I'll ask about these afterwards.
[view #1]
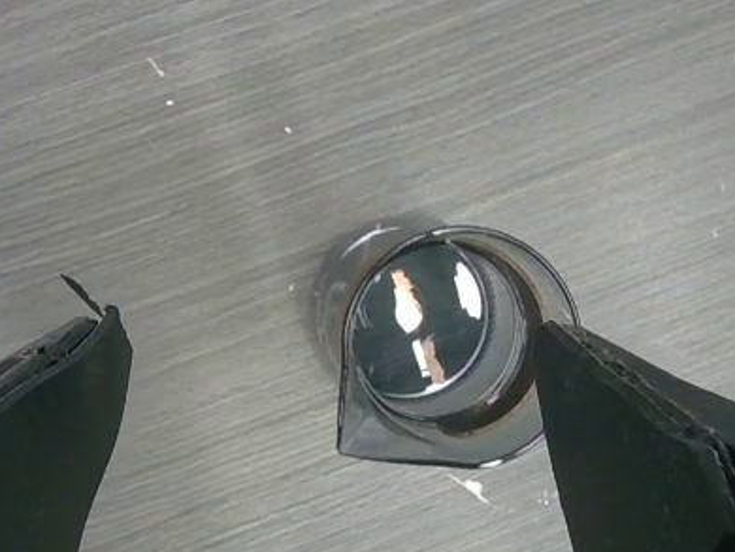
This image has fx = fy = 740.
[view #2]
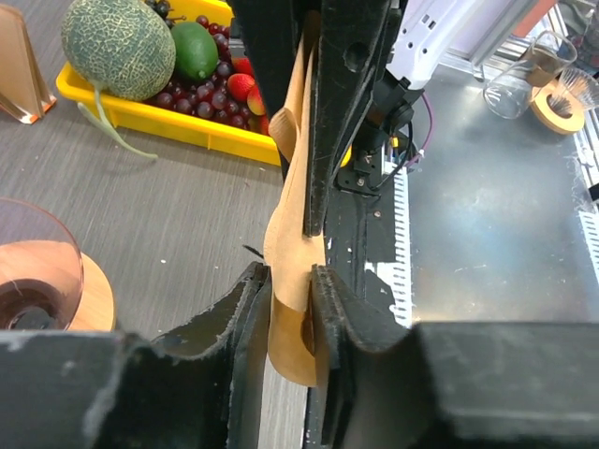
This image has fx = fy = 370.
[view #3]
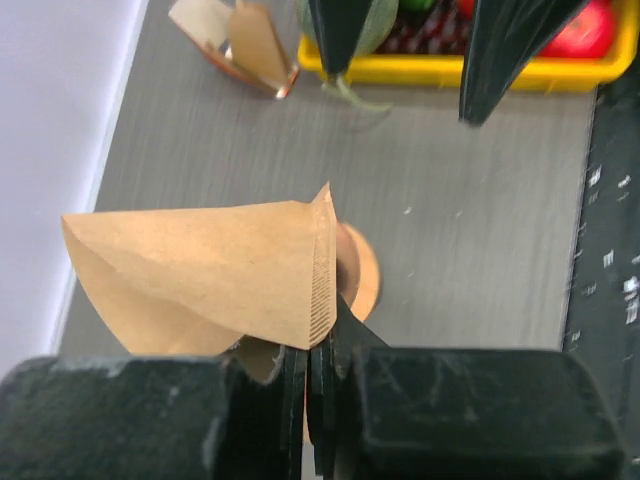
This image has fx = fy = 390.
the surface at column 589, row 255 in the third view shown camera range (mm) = 431
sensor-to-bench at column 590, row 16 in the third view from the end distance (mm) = 348
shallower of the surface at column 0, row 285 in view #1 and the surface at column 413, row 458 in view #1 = surface at column 413, row 458 in view #1
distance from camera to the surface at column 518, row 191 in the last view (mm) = 463
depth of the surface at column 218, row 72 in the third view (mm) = 618
